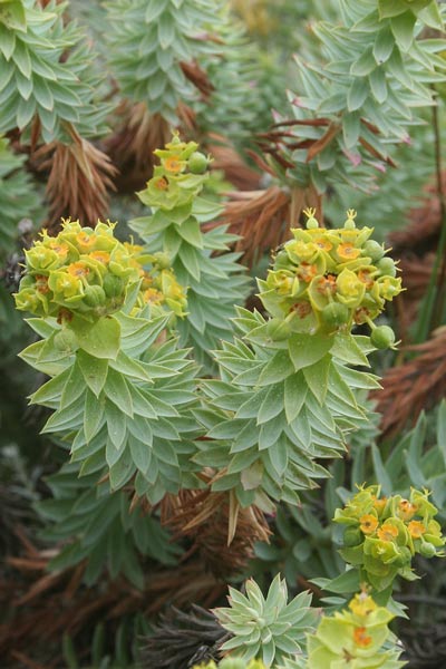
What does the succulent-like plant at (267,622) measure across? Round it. 4cm or so.
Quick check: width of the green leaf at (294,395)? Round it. Best guess: 1cm.
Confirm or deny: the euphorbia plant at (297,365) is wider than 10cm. no
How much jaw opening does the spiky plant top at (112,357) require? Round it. My estimate is 7cm.
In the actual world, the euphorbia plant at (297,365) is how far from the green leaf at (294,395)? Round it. Looks like 2cm.
